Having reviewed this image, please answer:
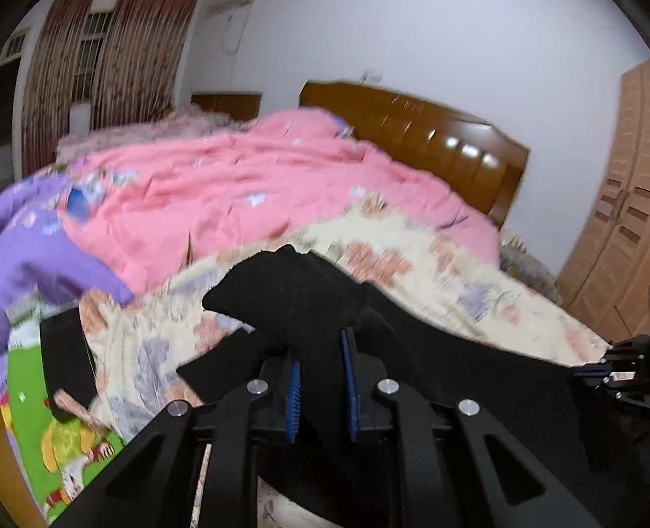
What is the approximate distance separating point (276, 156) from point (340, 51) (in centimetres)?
156.7

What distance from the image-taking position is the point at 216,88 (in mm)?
2485

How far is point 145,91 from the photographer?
2450mm

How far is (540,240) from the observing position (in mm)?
1391

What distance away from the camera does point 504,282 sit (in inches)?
16.80

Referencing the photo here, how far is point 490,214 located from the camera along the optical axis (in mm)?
1431

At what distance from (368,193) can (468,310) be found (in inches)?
16.93

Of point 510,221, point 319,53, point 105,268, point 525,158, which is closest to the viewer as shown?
point 105,268

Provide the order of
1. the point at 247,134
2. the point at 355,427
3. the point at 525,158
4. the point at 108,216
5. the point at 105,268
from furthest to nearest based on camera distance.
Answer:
the point at 525,158 → the point at 247,134 → the point at 108,216 → the point at 105,268 → the point at 355,427

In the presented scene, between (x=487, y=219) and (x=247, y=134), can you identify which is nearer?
(x=247, y=134)

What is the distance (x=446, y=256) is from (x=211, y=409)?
0.506 m

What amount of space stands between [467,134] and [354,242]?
1521mm

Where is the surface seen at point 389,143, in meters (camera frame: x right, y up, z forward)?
(0.422, 0.798, 1.588)

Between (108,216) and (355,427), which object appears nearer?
(355,427)

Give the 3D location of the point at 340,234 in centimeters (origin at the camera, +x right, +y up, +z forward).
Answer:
(2.3, 4.4, 39.9)

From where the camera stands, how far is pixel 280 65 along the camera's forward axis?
197.3 centimetres

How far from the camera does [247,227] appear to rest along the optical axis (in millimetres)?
465

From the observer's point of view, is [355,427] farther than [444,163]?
No

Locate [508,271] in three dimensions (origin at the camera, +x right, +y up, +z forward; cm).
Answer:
(103.9, -3.3, 124.3)

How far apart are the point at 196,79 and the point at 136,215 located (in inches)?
140.89

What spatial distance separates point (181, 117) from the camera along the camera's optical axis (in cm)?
233.1

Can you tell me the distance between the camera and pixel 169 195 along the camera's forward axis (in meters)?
0.484

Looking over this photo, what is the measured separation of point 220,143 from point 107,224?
0.651 meters
